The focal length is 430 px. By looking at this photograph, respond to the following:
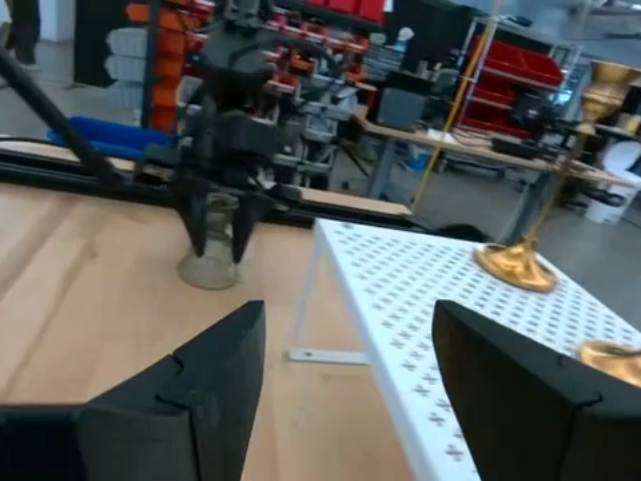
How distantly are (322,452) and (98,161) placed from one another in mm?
482

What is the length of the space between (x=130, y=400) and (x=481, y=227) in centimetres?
362.1

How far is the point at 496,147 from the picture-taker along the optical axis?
8.218 feet

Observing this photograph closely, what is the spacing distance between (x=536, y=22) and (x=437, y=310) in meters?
5.491

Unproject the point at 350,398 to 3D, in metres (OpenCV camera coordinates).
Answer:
(0.026, 0.139, 0.378)

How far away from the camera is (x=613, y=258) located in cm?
362.0

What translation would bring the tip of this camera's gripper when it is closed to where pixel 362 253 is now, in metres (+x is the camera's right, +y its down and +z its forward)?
(0.024, -0.010, 0.209)

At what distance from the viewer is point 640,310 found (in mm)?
2790

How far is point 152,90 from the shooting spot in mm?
2493

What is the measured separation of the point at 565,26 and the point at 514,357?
5622mm

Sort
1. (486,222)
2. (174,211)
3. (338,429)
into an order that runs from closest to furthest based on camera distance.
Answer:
(338,429), (174,211), (486,222)

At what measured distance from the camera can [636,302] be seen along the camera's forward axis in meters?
2.881

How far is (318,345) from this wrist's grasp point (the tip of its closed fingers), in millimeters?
332

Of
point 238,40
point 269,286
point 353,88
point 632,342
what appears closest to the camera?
point 632,342

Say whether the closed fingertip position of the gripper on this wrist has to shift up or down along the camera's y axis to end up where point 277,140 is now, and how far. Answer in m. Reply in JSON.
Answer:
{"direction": "up", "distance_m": 0.118}

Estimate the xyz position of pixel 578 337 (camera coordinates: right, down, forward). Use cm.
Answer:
(17.1, 6.4, 28.9)

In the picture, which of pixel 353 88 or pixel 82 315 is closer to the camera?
pixel 82 315

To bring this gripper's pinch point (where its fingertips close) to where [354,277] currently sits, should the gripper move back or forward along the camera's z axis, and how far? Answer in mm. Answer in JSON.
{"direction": "forward", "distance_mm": 175}

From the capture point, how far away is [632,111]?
453.8 centimetres

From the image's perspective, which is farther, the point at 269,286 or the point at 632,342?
the point at 269,286

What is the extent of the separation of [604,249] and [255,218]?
4.169 metres

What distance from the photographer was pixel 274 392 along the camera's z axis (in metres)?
0.364

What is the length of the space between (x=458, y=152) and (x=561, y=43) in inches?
131.93

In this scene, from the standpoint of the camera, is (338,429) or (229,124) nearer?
(338,429)

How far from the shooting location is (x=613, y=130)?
14.498ft

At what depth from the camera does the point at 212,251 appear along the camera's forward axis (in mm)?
456

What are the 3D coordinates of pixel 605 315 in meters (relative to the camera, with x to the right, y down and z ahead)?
(0.214, 0.057, 0.329)
